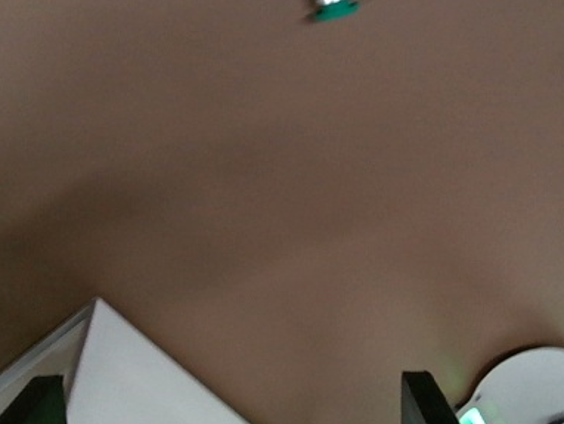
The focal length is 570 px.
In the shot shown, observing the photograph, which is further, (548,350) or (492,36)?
(548,350)

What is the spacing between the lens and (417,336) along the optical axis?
0.654m

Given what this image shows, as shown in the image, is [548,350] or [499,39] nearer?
[499,39]

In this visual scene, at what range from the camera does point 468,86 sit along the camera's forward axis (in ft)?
1.689

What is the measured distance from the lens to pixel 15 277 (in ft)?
1.830

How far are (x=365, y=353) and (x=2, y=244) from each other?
400 mm

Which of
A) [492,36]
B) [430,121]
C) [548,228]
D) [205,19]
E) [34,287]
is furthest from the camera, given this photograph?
[548,228]

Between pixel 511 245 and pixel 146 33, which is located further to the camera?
pixel 511 245

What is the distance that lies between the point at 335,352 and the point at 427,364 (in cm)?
11.3

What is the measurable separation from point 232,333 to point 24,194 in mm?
255

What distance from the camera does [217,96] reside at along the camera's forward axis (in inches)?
19.43

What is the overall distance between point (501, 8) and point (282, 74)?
19.7cm

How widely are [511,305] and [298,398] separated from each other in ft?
0.865

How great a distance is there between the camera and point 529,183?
57.3cm

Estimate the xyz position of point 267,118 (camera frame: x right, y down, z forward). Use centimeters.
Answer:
(-1.3, -8.4, 50.9)

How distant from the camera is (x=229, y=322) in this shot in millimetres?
614

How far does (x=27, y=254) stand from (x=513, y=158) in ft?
1.572

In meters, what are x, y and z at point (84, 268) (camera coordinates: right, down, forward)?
(-0.194, 0.054, 0.562)

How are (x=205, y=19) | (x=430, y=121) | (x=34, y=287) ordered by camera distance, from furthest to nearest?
(x=34, y=287) > (x=430, y=121) > (x=205, y=19)

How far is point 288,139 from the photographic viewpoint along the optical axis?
0.520m

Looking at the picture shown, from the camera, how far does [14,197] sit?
51.7 centimetres

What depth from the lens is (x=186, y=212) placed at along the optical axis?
0.545 meters

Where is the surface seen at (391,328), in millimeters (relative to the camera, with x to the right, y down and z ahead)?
(122, 128, 644)
